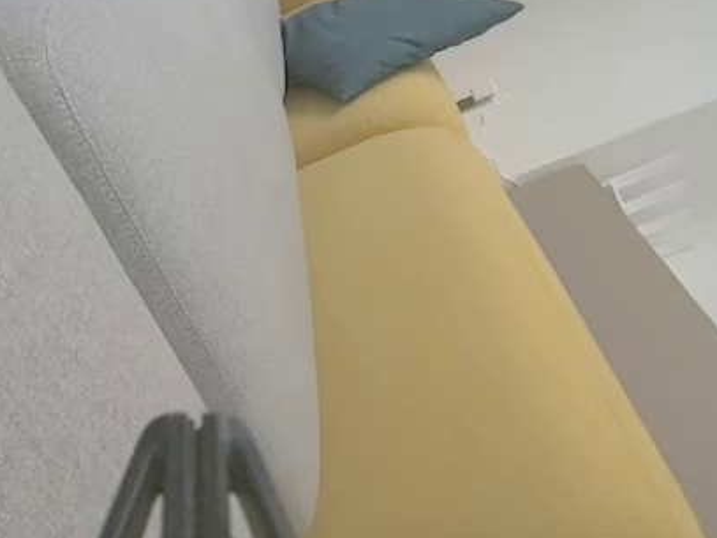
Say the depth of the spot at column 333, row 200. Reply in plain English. Seen from the camera, the spot at column 333, row 200 lies at a depth of 1568 millimeters.
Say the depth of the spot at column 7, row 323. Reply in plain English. Seen from the camera, the spot at column 7, row 323 lies at a depth of 289 millimeters.
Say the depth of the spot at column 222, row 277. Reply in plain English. Seen from the camera, the spot at column 222, row 277 lies at a depth of 723 millimeters.
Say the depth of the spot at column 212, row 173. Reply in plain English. Seen from the camera, the spot at column 212, row 173 lies at a depth of 768 millimeters.
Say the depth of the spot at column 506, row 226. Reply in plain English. Seen from the camera, the spot at column 506, row 226 lies at a depth of 1376 millimeters.
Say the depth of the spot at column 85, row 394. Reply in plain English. Seen from the camera, the spot at column 85, row 394 lies at a depth of 327 millimeters.
